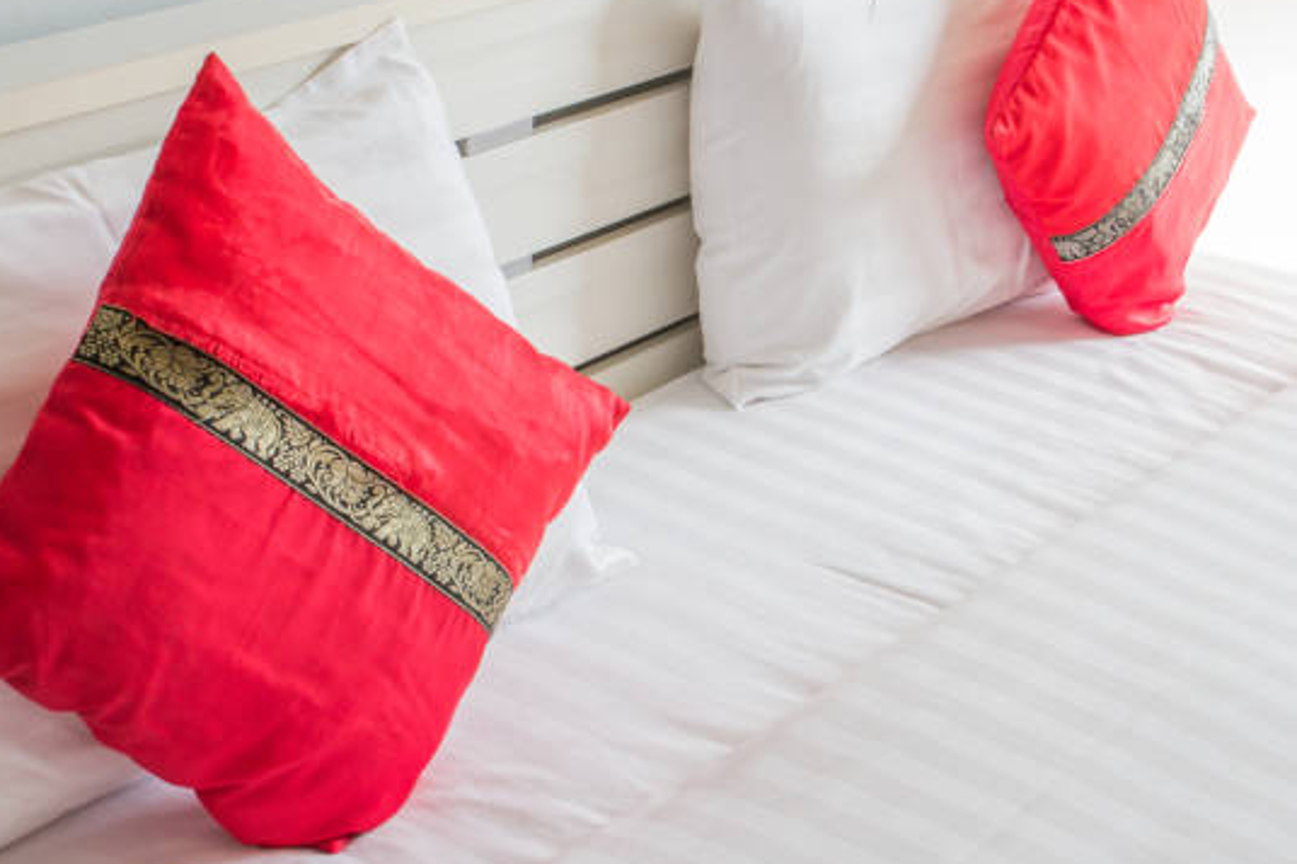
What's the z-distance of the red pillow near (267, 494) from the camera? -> roughly 1.65 meters
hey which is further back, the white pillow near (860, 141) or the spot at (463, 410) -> the white pillow near (860, 141)
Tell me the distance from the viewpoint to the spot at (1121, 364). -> roughly 2.30 meters
